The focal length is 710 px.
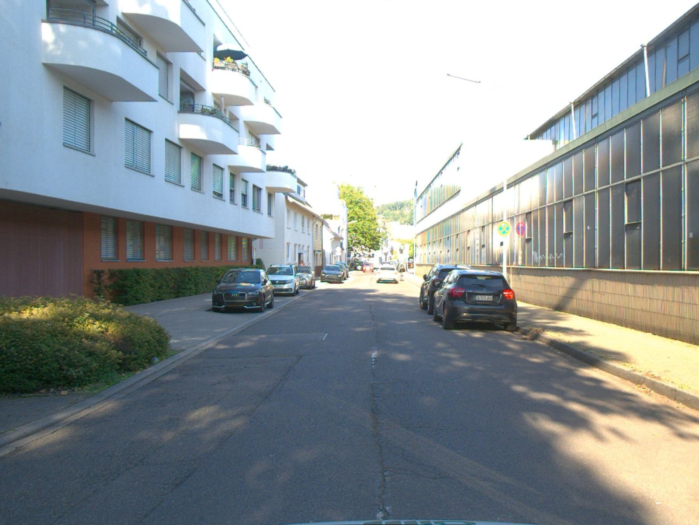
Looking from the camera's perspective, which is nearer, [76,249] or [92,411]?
[92,411]

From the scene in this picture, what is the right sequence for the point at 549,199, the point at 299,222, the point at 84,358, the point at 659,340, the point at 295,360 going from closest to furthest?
the point at 84,358
the point at 295,360
the point at 659,340
the point at 549,199
the point at 299,222

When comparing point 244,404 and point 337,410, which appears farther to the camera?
point 244,404

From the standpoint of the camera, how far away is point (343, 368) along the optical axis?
412 inches

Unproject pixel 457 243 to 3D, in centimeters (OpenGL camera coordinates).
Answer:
(701, 121, -4566)

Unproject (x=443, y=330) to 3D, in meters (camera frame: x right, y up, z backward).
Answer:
(2.25, -1.55, -16.82)

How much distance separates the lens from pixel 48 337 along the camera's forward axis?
9488 millimetres

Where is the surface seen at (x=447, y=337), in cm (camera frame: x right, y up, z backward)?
(213, -154, -1524)

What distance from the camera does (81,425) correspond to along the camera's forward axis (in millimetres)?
7344

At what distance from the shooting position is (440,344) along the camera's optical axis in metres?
13.9

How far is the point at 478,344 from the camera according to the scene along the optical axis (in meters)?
13.9

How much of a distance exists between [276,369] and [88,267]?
15.6 metres

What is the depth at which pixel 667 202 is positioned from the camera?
13.7 m

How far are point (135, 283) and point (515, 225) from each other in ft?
48.2

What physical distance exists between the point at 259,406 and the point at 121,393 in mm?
2348

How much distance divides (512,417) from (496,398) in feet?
3.45

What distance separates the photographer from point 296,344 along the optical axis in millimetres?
13882

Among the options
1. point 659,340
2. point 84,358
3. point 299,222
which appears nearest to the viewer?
point 84,358

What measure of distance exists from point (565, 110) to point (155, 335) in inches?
1287

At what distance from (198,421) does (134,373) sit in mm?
3790

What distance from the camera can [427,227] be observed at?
67619 mm

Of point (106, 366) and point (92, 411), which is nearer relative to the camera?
point (92, 411)

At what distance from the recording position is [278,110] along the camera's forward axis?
43968mm
